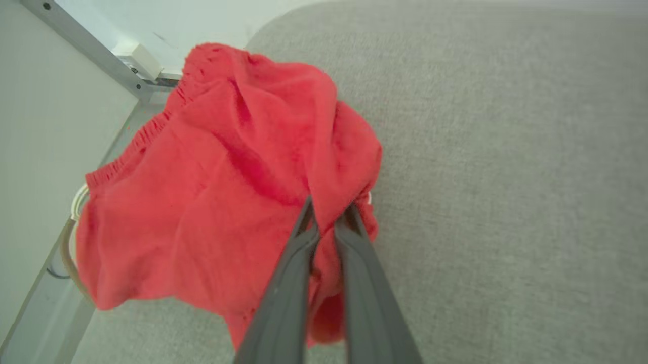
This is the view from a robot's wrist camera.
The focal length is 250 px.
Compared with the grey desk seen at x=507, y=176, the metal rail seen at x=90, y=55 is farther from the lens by 39.5 cm.
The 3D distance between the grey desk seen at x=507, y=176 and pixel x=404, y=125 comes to 6.4 cm.
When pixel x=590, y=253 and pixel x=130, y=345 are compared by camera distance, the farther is pixel x=130, y=345.
